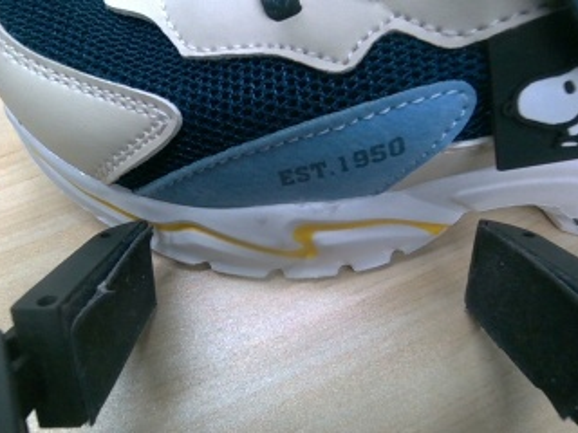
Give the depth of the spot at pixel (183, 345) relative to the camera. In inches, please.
Around 3.8 in.
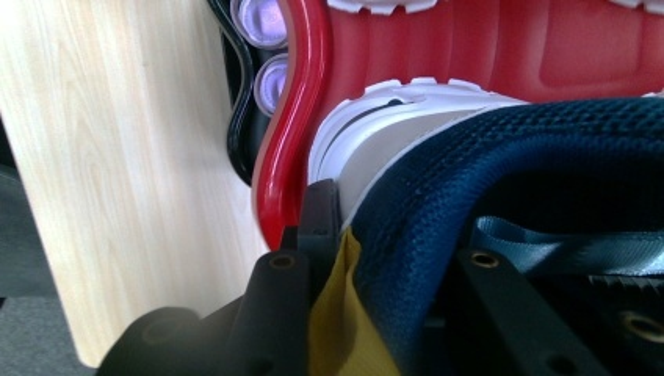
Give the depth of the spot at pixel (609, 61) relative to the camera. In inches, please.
Around 5.3 in.
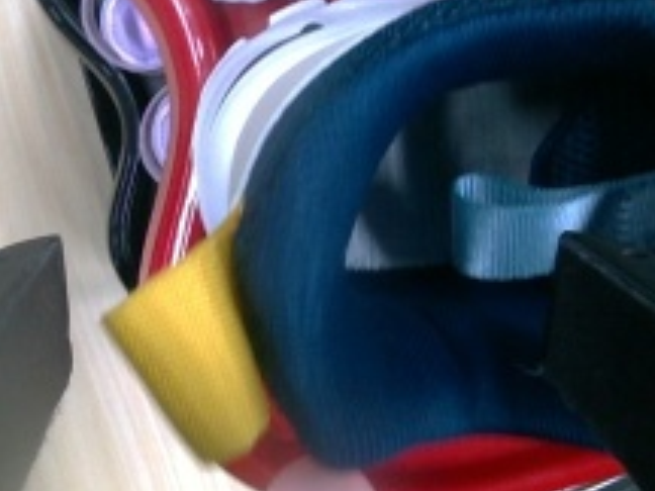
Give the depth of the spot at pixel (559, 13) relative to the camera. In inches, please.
Around 4.1 in.
